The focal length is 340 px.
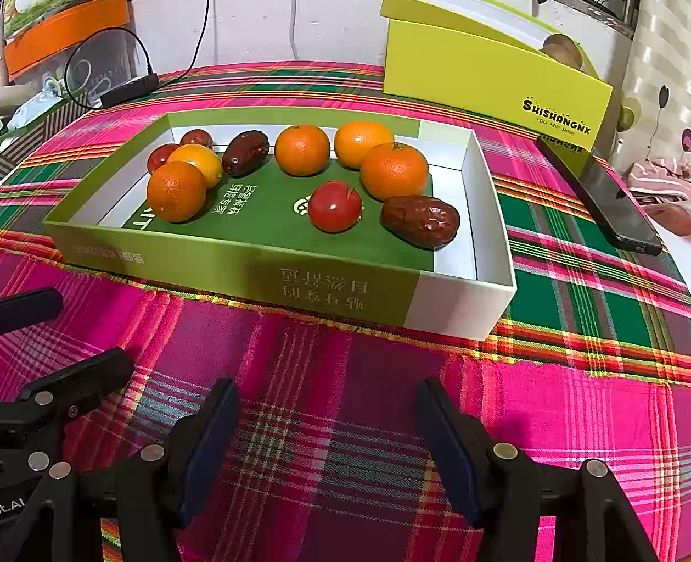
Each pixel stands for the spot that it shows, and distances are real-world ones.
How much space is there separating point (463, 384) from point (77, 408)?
14.7cm

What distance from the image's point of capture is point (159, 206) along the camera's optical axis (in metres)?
0.165

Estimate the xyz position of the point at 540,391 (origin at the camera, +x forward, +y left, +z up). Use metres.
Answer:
(0.124, -0.086, -0.047)

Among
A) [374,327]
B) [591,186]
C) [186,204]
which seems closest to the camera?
[374,327]

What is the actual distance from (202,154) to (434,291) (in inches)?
6.36

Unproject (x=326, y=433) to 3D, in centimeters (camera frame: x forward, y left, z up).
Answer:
(11.3, 0.6, -5.5)

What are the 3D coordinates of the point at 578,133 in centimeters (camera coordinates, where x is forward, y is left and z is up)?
(30.9, -28.5, 18.2)

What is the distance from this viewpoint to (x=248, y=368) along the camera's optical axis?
0.421 ft

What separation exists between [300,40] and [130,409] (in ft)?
2.047

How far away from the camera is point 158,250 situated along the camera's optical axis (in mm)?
132

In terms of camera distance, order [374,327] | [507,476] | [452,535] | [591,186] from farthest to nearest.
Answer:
[591,186] → [374,327] → [452,535] → [507,476]

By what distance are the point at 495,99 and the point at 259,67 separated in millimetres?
365

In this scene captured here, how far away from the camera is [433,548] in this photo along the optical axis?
3.35 inches

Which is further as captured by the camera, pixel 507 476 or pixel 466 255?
pixel 466 255

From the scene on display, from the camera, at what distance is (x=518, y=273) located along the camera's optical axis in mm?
169

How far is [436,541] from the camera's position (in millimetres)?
87

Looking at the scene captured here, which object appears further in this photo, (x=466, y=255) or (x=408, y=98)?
(x=408, y=98)

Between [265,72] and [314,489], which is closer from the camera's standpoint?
[314,489]

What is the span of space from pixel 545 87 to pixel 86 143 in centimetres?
53.8

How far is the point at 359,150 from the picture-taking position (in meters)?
0.205

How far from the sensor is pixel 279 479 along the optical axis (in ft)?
0.330

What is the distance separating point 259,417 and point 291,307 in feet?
0.167

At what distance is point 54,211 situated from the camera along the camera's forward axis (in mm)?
142
